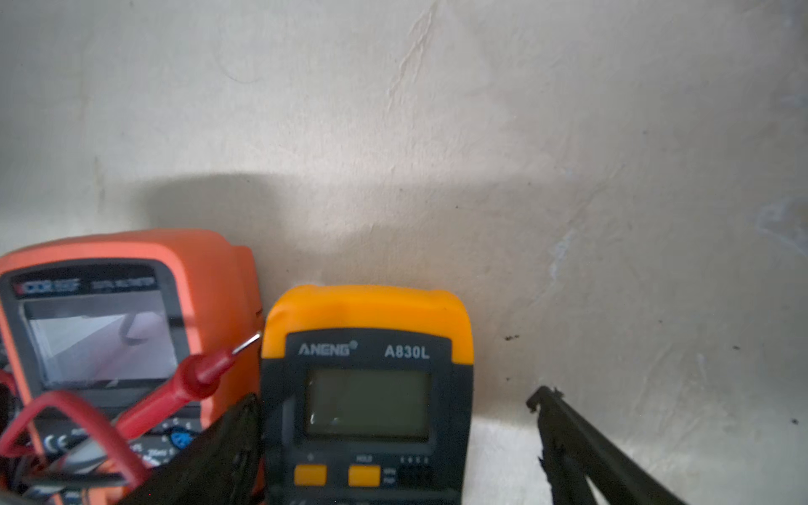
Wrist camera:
Q1. To group a napkin with the red meter at (x=113, y=304), which side of the photo, right or left, should it be placed on?
A1. left

Q2. To slip past the red meter at (x=113, y=304) without contact, should the gripper travel along the left or right part of the frame?
A2. right

